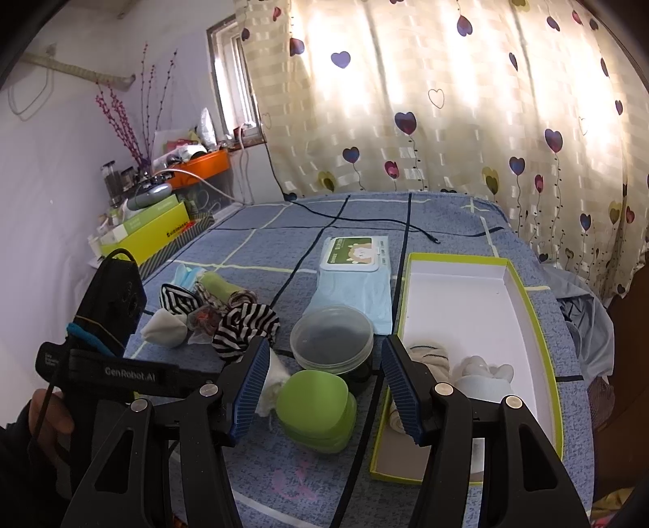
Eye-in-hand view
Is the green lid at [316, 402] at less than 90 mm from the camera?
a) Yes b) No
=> b) No
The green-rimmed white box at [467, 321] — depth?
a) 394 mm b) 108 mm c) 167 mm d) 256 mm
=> d) 256 mm
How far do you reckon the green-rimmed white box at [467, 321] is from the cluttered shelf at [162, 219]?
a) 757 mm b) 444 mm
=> a) 757 mm
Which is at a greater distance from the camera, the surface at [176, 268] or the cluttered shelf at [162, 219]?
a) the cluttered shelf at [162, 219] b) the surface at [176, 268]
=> a) the cluttered shelf at [162, 219]
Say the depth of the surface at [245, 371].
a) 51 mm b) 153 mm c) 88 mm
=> c) 88 mm
